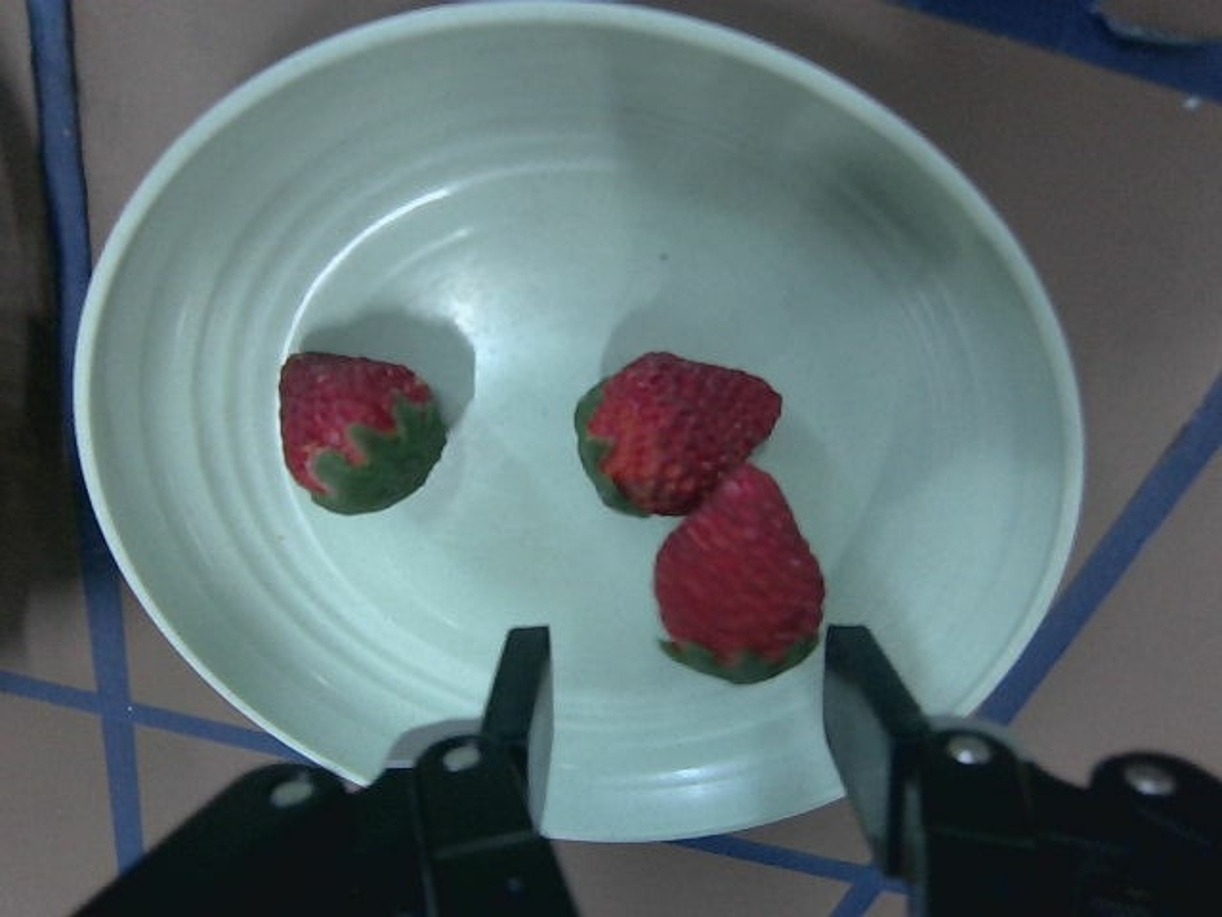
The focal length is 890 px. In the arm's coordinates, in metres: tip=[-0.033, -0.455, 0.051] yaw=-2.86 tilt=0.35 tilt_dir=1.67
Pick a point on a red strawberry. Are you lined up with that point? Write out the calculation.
Red strawberry: at (363, 430)
Where the gripper would land: (692, 615)
Gap right in the image ≈ -0.062 m
Gap up in the image ≈ 0.035 m
Image right, in the arm's axes = (cos(yaw), sin(yaw)) = (cos(-2.86), sin(-2.86)) = (-0.961, -0.278)
Image up, in the arm's axes = (-sin(yaw), cos(yaw)) = (0.278, -0.961)
Move = gap right × image right + gap up × image up = -0.062 × (-0.961, -0.278) + 0.035 × (0.278, -0.961) = (0.069, -0.016) m
Goal = tip + move = (-0.033, -0.455) + (0.069, -0.016) = (0.036, -0.471) m
Distance to move = √(0.069² + (-0.016)²) = 0.071 m
Lined up (within 0.02 m)? 0.071 ≥ 0.02, so no
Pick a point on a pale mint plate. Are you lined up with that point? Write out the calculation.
Pale mint plate: at (506, 199)
Where the gripper would land: (692, 615)
Gap right in the image ≈ -0.035 m
Gap up in the image ≈ 0.072 m
Image right, in the arm's axes = (cos(yaw), sin(yaw)) = (cos(-2.86), sin(-2.86)) = (-0.961, -0.278)
Image up, in the arm's axes = (-sin(yaw), cos(yaw)) = (0.278, -0.961)
Move = gap right × image right + gap up × image up = -0.035 × (-0.961, -0.278) + 0.072 × (0.278, -0.961) = (0.054, -0.059) m
Goal = tip + move = (-0.033, -0.455) + (0.054, -0.059) = (0.021, -0.514) m
Distance to move = √(0.054² + (-0.059)²) = 0.080 m
Lined up (within 0.02 m)? 0.080 ≥ 0.02, so no
